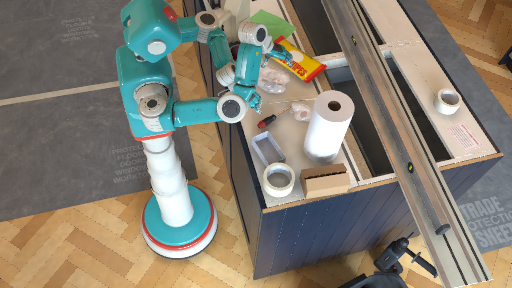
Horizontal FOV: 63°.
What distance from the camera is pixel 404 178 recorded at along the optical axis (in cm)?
149.1

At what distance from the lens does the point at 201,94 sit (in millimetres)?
2761

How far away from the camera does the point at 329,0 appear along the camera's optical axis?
1983 mm

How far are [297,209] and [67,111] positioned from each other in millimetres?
1835

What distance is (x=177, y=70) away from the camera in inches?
112.70

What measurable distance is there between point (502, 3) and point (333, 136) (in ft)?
9.426

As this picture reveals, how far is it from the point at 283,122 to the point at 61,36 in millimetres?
2138

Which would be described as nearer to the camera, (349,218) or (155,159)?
(155,159)

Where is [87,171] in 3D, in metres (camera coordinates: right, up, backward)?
(-0.972, -0.159, -2.426)

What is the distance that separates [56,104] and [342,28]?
184.9cm

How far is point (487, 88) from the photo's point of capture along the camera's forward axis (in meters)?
2.889

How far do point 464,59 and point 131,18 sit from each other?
2680 millimetres

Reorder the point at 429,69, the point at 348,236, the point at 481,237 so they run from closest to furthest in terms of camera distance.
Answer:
1. the point at 429,69
2. the point at 348,236
3. the point at 481,237

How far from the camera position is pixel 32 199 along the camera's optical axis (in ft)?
7.614

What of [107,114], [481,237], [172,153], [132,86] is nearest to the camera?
[132,86]

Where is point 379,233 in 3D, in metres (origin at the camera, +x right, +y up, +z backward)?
(0.595, -0.431, -2.025)

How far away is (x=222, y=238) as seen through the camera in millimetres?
2250

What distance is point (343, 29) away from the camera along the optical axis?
6.151 ft

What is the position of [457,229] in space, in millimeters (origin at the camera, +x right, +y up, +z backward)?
(669, -284, -1396)

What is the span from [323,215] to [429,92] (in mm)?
673

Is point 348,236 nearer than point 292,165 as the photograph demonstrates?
No

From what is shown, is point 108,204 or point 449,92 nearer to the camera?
point 449,92

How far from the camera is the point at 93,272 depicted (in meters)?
2.128
